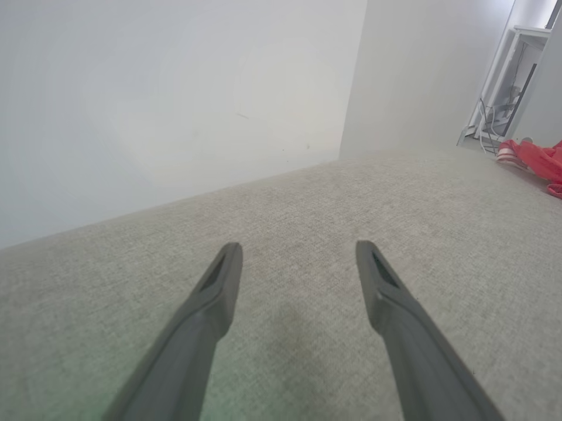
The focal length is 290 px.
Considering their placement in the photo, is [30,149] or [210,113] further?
[210,113]

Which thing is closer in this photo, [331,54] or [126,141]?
[126,141]

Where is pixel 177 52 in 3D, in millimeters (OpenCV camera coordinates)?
(-121, -187, 352)

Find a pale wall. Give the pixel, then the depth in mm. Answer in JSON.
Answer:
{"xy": [135, 105], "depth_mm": 349}

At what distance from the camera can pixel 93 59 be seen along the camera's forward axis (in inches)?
12.03

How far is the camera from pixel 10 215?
31.8 centimetres

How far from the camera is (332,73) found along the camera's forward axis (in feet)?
1.728

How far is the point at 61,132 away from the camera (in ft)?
1.036

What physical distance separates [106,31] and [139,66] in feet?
0.140

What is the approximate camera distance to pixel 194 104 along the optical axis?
0.393 metres

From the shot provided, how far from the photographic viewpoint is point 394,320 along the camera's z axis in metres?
0.070

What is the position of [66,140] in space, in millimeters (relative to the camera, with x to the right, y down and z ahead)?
(-230, -75, 322)

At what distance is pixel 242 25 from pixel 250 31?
15 millimetres

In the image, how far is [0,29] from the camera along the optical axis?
25.2 cm

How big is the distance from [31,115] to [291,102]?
13.59 inches

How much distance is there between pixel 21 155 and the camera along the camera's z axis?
302 millimetres
